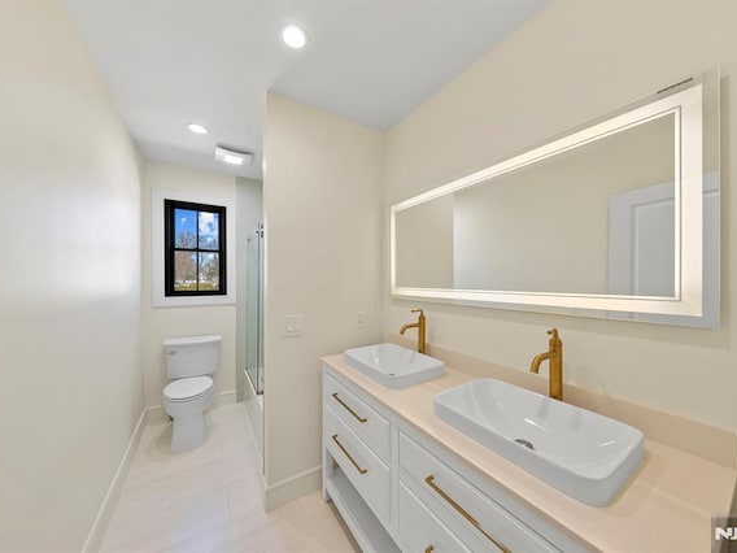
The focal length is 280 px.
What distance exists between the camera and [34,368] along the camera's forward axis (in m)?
0.98

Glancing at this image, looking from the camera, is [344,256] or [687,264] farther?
[344,256]

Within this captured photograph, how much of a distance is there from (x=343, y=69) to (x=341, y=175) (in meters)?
0.59

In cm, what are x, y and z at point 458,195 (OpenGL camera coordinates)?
(51, 45, -154)

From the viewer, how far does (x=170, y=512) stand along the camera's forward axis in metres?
1.67

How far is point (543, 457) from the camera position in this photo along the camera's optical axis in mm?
664

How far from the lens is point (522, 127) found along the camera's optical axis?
1.20m

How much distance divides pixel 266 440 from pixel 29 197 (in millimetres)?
1518

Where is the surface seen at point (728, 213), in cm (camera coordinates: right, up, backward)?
(97, 17, -71)

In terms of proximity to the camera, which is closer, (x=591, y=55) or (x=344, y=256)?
(x=591, y=55)

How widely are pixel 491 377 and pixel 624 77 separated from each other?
1231 millimetres

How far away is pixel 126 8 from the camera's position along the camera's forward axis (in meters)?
1.17

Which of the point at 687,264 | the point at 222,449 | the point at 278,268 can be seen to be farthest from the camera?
the point at 222,449

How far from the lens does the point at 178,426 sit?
2242mm

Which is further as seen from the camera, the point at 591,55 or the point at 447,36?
the point at 447,36

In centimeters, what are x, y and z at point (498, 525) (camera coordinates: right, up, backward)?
(33, -63, -70)

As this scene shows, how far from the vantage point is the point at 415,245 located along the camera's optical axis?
1.86 m

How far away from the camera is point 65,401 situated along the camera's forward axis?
1.18 m

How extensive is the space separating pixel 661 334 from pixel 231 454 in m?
2.63

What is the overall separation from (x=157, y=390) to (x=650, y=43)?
3.84 m

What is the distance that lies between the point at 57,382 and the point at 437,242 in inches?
72.0

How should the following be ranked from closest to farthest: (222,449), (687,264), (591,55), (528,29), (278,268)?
(687,264) → (591,55) → (528,29) → (278,268) → (222,449)

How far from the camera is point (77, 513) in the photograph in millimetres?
1250
